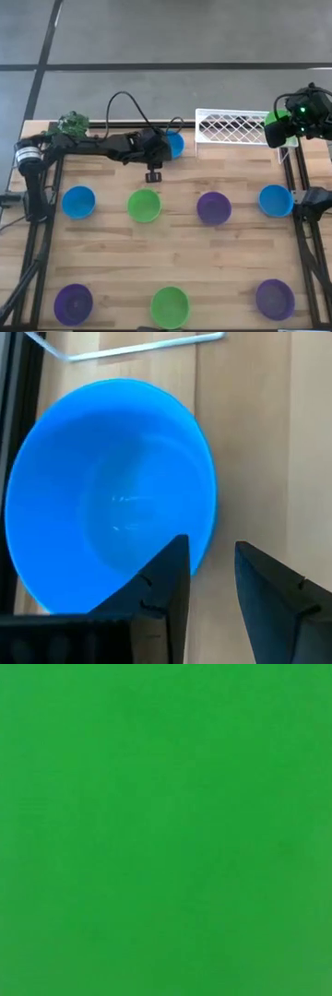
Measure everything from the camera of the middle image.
Range to the blue mini bowl at <112, 493>? [inches] Roughly is fine.

8 inches.

Which way should the end effector shift to line up with the blue mini bowl at <112, 493>, left or right?

Left.

